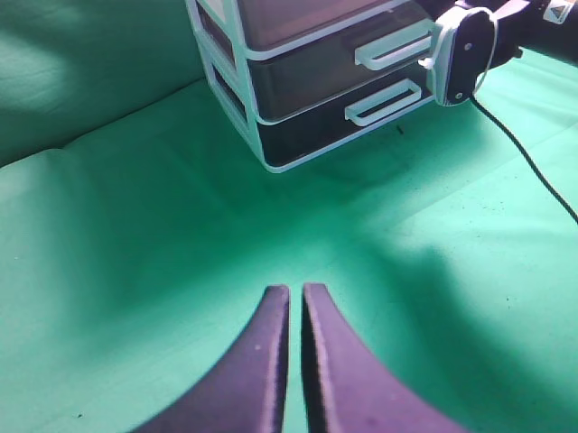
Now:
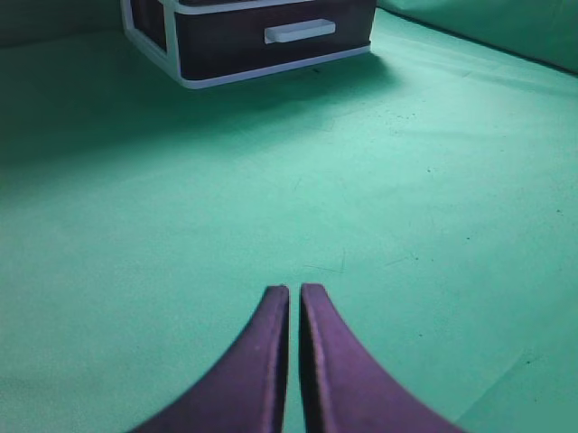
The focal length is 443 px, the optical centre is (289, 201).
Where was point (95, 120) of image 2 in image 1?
[196, 231]
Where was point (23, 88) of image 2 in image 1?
[132, 188]
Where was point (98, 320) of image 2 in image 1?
out of view
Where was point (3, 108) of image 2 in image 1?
[120, 219]
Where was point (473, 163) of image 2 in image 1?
[557, 287]
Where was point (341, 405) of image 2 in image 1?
on the gripper
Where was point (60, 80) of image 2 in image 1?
[161, 172]
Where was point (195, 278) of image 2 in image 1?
out of view
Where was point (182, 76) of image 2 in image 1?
[267, 162]
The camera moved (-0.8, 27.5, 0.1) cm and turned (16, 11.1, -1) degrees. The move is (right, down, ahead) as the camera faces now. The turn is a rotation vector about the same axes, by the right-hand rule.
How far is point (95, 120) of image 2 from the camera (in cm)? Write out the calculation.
Match in image 1: (196, 231)
Lens distortion: small
With the camera's turn undone = (196, 231) rotated by (-16, -11.1, 1) degrees = (90, 365)
Disparity in y = 365 - 120 = 245 px
Pixels from centre = 365 - 201 = 164 px
Depth = (focal length * move down - pixels from centre * move ahead) / disparity = (443 * 27.5 - 164 * 0.1) / 245 = (12182.5 - 16.4) / 245 = 12166.1 / 245 = 49.7 cm
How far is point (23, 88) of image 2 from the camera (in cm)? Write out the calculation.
Match in image 1: (132, 188)
Lens distortion: small
With the camera's turn undone = (132, 188) rotated by (-16, -11.1, 1) degrees = (18, 315)
Disparity in y = 315 - 88 = 227 px
Pixels from centre = 315 - 201 = 114 px
Depth = (focal length * move down - pixels from centre * move ahead) / disparity = (443 * 27.5 - 114 * 0.1) / 227 = (12182.5 - 11.4) / 227 = 12171.1 / 227 = 53.6 cm
